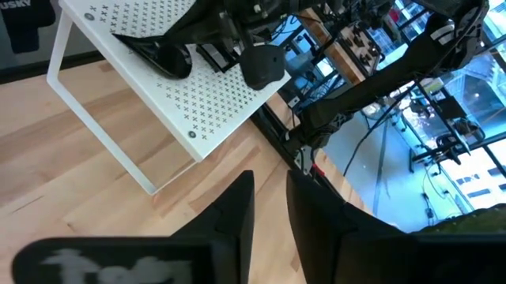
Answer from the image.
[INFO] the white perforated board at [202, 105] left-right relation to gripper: Left
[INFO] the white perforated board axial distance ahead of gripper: 23.0 centimetres
